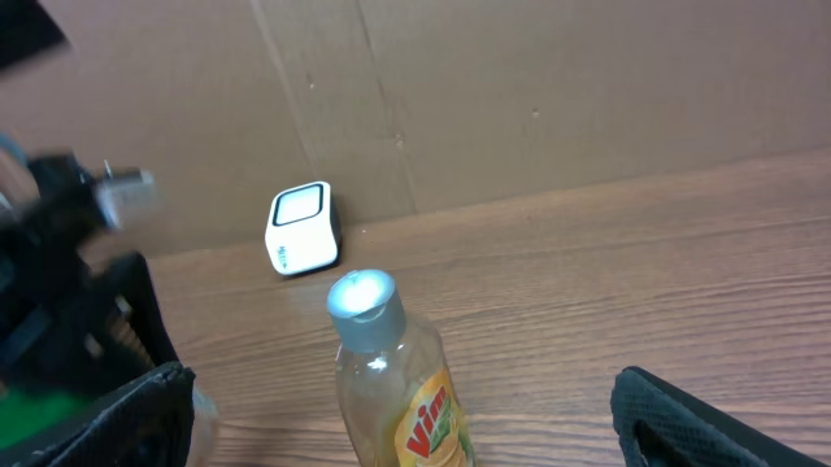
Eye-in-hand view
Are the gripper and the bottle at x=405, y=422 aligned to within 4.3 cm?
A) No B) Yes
A) No
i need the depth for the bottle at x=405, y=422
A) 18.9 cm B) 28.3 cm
A) 18.9 cm
